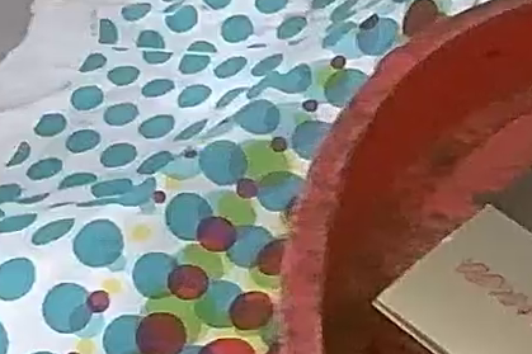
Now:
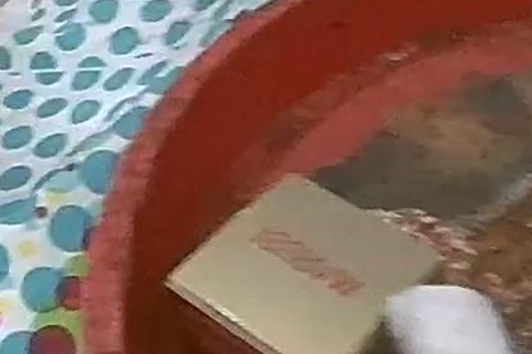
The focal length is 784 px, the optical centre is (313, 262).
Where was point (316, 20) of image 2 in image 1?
[479, 47]
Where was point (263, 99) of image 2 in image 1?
[429, 118]
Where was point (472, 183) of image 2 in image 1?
out of view
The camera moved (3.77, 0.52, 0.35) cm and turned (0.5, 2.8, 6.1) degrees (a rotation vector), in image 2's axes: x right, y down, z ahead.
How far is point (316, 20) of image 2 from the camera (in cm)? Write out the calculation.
Same point in image 1: (479, 47)
Lens distortion: too large to triangulate
Depth by eye ≈ 26.3 cm
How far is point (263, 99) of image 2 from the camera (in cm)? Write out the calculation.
Same point in image 1: (429, 118)
Lens distortion: small
Without the rotation = (429, 118) rotated by (-0.5, -2.8, -6.1) degrees = (375, 116)
Shift in x = 375 - 263 = 112 px
Pixels from centre = 375 - 313 = 62 px
Depth = (focal length · move right - pixels from centre · move ahead) / shift = (784 · 3.77 - 62 · 0.35) / 112 = (2955.68 - 21.7) / 112 = 2933.98 / 112 = 26.2 cm
